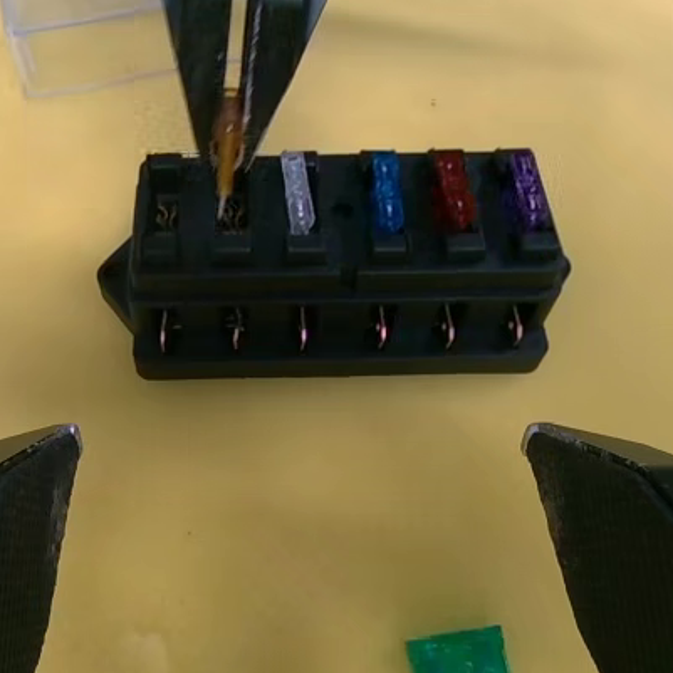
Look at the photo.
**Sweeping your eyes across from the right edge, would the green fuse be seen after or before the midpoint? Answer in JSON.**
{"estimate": "before"}

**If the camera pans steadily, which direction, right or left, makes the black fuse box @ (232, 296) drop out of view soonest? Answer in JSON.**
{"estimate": "right"}

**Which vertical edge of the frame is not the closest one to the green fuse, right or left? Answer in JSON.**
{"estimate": "left"}

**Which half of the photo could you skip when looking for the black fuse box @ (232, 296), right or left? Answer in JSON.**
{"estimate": "right"}

